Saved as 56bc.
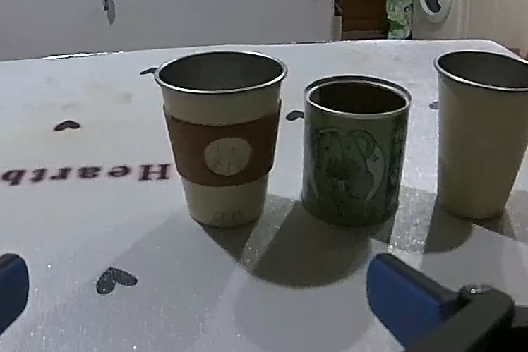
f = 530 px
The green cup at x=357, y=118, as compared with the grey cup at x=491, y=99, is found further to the left in the image.
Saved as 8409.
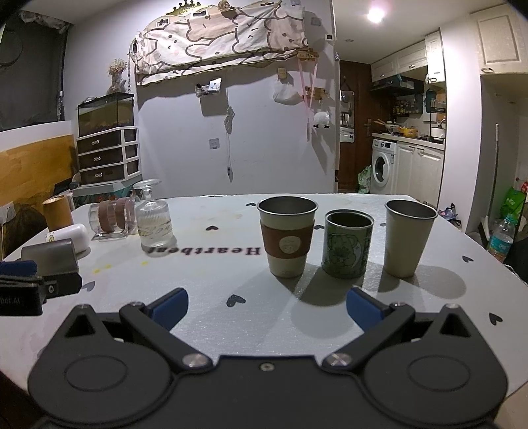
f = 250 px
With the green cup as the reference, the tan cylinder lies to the left in the picture.
